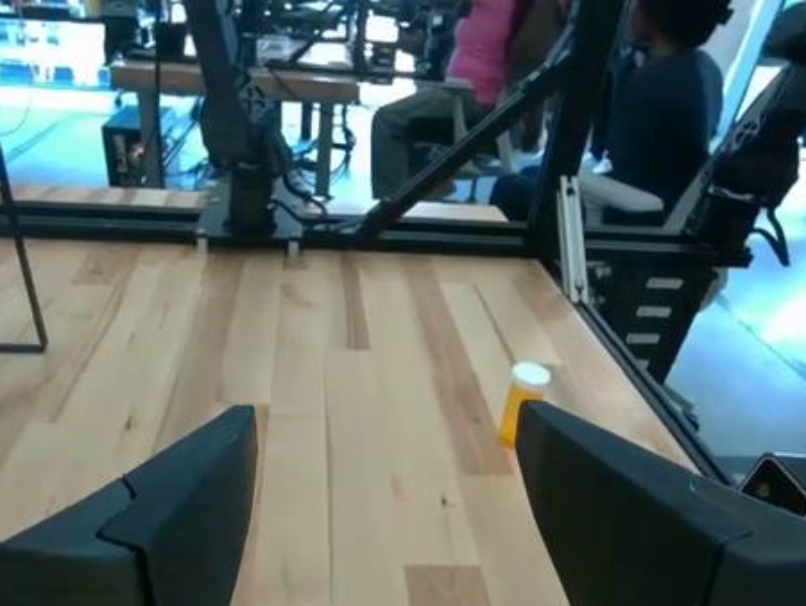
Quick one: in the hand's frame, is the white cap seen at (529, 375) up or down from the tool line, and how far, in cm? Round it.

The gripper should go 12 cm down.

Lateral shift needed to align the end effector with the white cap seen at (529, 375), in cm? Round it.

Best guess: 13 cm to the right.

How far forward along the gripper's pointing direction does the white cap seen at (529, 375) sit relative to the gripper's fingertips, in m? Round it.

Estimated 0.28 m.

